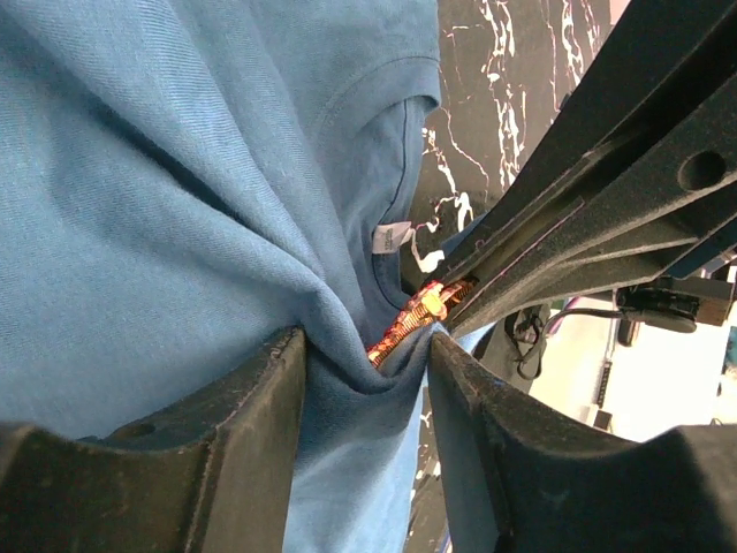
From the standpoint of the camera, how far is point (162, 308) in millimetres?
136

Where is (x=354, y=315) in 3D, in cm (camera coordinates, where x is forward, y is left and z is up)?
(17.2, 0.5, -1.3)

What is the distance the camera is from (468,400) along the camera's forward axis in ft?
0.299

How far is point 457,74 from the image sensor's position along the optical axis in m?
0.280

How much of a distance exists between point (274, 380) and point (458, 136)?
0.230 m

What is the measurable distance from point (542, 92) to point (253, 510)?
0.390 metres

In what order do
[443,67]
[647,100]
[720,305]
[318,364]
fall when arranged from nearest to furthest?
[647,100] < [318,364] < [443,67] < [720,305]

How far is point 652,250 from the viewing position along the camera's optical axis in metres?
0.160

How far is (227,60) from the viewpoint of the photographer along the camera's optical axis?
0.150m

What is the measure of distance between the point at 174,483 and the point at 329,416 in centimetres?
9.8

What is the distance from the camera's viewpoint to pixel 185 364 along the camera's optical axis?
5.52 inches

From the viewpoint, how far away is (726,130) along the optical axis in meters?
0.106

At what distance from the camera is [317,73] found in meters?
0.190

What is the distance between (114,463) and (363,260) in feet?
0.608

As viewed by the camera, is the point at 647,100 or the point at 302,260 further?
the point at 302,260

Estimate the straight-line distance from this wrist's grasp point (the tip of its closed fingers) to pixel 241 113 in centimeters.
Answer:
7.9

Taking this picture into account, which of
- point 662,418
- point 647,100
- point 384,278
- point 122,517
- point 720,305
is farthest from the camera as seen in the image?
point 662,418

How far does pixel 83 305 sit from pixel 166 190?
0.036 meters

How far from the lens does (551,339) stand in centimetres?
52.2

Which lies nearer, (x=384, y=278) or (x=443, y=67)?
(x=384, y=278)

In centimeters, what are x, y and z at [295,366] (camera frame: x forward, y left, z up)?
(12.3, 1.8, -2.2)

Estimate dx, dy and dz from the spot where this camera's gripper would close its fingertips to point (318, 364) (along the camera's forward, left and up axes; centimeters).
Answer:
(-0.7, 1.3, -0.6)

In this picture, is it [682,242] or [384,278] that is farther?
[384,278]

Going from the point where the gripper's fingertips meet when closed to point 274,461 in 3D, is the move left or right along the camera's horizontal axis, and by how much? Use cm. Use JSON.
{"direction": "left", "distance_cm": 1.7}

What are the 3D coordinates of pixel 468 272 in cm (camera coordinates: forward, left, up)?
(15.0, -3.0, 0.1)

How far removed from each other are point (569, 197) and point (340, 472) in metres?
0.123

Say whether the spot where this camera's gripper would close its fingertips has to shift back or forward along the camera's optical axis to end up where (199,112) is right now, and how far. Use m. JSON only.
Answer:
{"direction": "back", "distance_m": 0.031}
